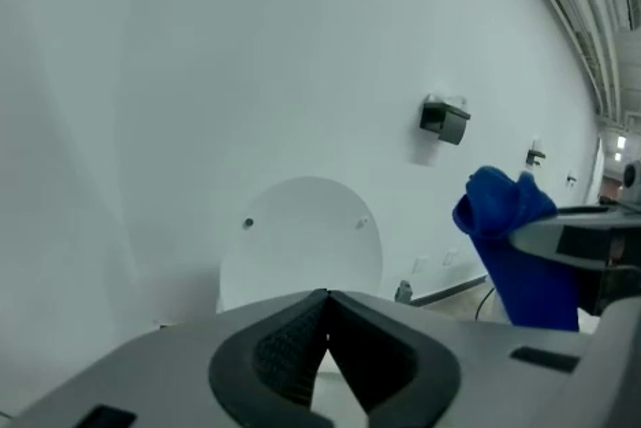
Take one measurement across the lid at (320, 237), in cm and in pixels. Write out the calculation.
Real span ≈ 31.6 cm
Endpoints: (228, 248), (378, 231)
Span in pixels = sqrt((378 - 228)^2 + (248 - 231)^2) = 151 px
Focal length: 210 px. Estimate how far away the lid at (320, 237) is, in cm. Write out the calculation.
Distance from the camera = focal length * real span / span in pixels = 210 * 31.6 / 151 = 43.9 cm
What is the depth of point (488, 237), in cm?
12.3
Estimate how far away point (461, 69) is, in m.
0.721
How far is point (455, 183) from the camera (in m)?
0.888
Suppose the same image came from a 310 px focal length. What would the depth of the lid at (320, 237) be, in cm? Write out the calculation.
Distance from the camera = focal length * real span / span in pixels = 310 * 31.6 / 151 = 64.9 cm
